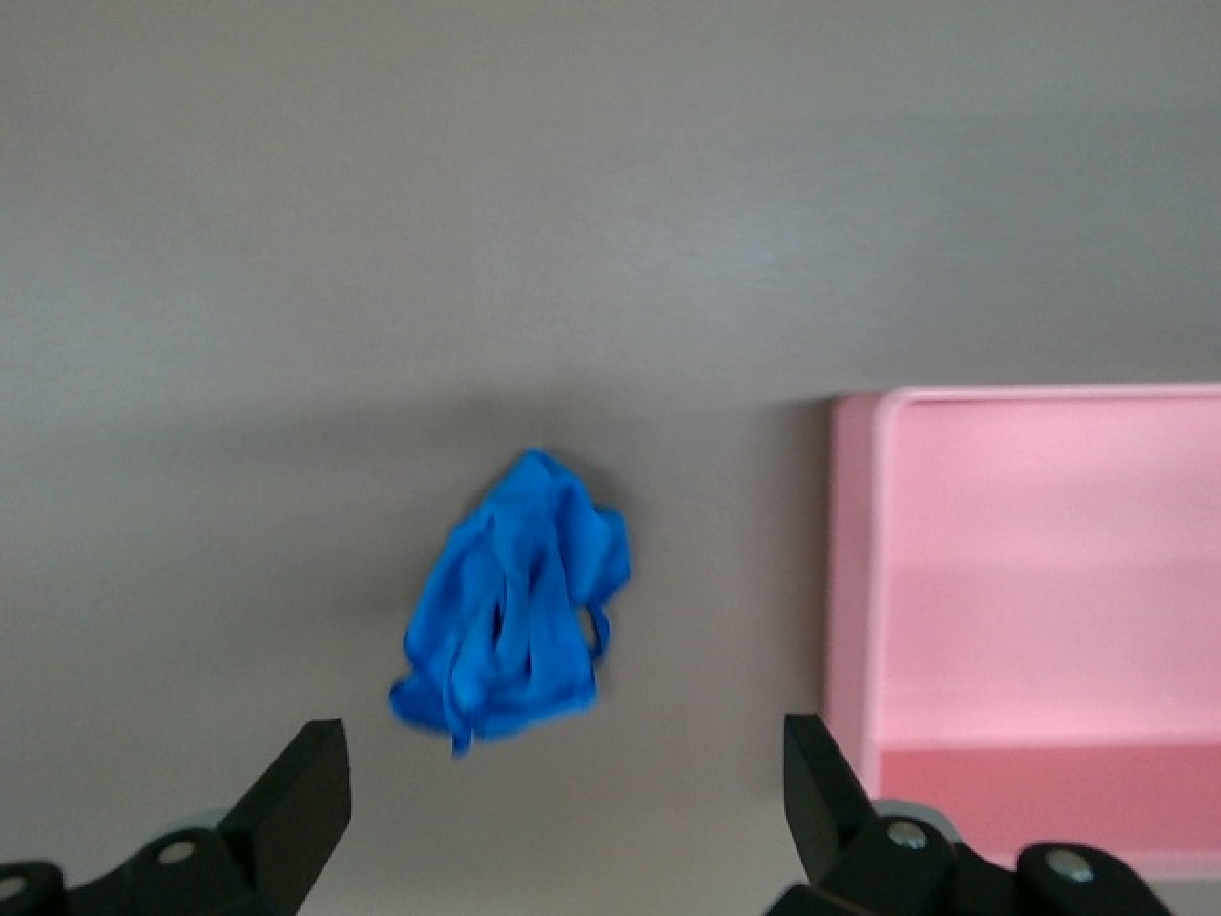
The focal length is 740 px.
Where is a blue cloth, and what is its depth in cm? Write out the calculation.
Pixel: (502, 659)
Endpoints: (429, 575), (604, 646)
Span in pixels = sqrt((604 - 429)^2 + (646 - 575)^2) = 189 px
Actual span ≈ 10.5 cm
Depth = focal length * actual span / span in pixels = 740 * 10.5 / 189 = 41.1 cm
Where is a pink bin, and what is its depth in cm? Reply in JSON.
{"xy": [1023, 668], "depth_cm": 42.5}
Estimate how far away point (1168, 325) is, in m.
0.390
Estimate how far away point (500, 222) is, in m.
0.384
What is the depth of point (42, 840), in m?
0.444
